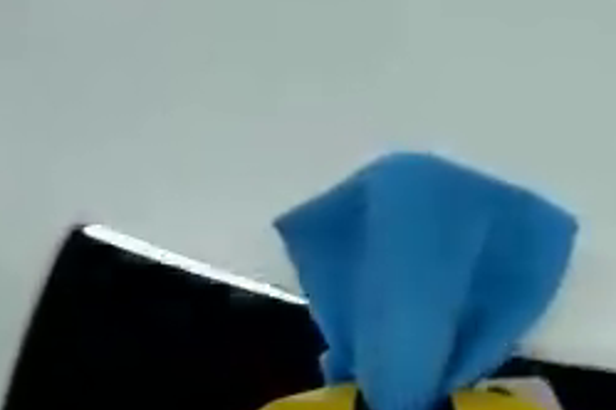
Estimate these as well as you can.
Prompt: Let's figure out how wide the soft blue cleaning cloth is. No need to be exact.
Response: Approx. 6 centimeters

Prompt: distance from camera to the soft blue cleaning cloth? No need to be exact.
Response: Approx. 11 centimeters

